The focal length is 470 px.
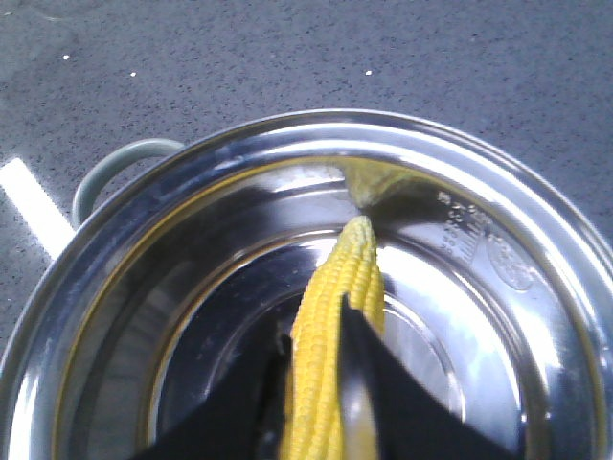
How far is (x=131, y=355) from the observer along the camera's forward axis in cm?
22.6

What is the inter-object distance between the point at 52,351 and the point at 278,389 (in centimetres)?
14.4

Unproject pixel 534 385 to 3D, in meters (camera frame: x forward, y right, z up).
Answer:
(0.199, 0.097, -0.070)

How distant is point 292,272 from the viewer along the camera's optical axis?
267mm

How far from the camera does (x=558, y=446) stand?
0.595 feet

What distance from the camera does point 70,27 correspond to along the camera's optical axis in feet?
1.667

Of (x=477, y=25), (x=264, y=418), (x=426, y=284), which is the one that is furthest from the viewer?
(x=477, y=25)

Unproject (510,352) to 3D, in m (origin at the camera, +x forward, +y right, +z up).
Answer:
(0.214, 0.093, -0.060)

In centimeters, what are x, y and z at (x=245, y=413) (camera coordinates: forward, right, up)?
(7.3, -0.9, -3.0)

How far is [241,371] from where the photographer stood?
0.086 m

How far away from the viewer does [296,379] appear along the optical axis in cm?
13.7

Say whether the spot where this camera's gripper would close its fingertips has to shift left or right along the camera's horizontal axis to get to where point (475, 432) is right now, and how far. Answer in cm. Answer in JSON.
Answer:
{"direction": "right", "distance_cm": 2.1}

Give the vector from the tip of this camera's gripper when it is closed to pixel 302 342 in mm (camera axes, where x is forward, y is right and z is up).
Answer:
(46, -3, -11)

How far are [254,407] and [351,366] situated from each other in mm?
22

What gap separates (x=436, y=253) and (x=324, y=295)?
83 mm

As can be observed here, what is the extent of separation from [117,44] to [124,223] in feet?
1.113

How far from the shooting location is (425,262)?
9.72 inches

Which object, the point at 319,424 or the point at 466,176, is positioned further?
the point at 466,176

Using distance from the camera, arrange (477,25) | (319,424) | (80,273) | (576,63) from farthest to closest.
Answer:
(477,25) > (576,63) > (80,273) > (319,424)

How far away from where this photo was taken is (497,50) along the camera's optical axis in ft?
1.333

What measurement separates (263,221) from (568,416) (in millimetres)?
159

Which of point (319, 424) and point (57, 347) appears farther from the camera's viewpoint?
point (57, 347)

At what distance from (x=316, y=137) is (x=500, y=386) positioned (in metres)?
0.143

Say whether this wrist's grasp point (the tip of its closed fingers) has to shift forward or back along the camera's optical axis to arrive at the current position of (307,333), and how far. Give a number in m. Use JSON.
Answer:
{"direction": "forward", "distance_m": 0.049}

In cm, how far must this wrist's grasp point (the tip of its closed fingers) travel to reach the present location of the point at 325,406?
3.1

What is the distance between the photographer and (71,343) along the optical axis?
19.6cm
